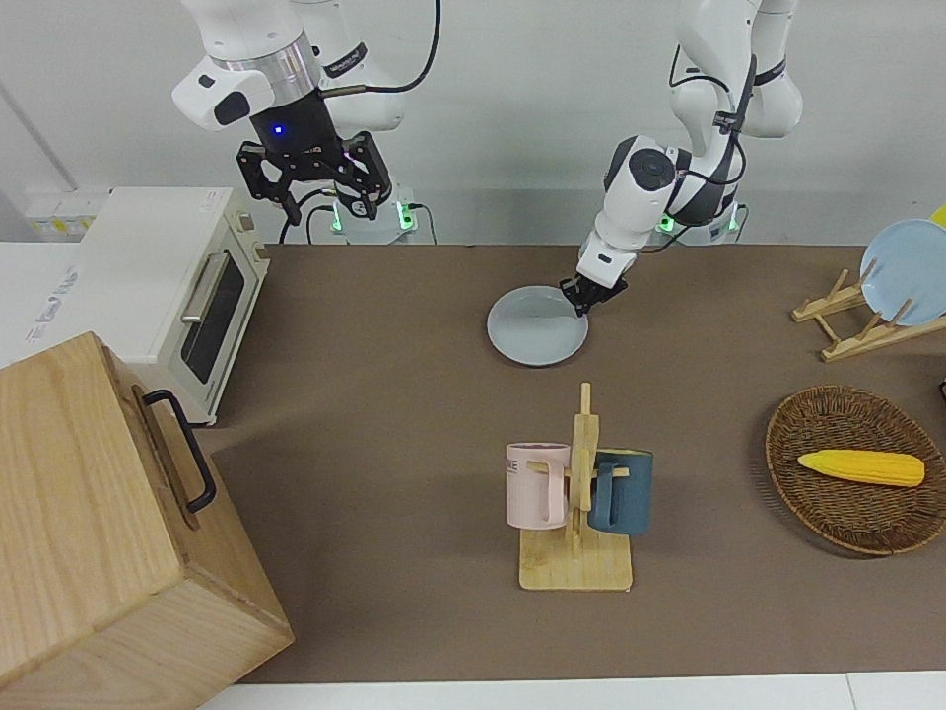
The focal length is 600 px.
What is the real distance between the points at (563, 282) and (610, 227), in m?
0.167
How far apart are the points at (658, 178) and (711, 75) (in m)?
0.197
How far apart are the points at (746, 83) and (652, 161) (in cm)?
19.0
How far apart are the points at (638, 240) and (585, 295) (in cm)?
17.5
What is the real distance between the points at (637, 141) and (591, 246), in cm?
17.1
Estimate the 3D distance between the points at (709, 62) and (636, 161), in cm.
19.0
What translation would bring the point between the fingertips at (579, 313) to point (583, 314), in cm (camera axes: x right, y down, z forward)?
0.7, 0.3, -1.1
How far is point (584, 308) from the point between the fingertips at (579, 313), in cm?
2.5
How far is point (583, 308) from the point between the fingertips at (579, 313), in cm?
3.2
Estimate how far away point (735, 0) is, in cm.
82.6
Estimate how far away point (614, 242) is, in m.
0.920
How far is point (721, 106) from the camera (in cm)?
90.2
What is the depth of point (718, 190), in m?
0.919
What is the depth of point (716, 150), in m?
0.911
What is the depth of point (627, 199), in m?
0.858
